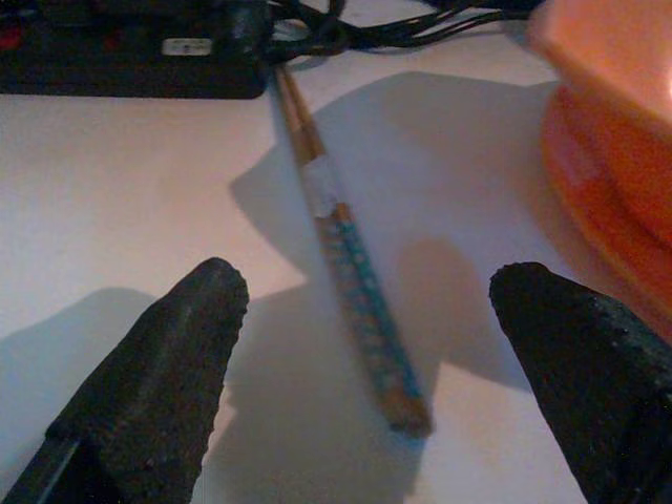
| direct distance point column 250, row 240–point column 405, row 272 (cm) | 5.7 |
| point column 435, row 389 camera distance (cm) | 11.8 |
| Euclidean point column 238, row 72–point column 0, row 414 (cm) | 17.2 |
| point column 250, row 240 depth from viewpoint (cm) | 15.6 |
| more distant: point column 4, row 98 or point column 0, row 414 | point column 4, row 98 |
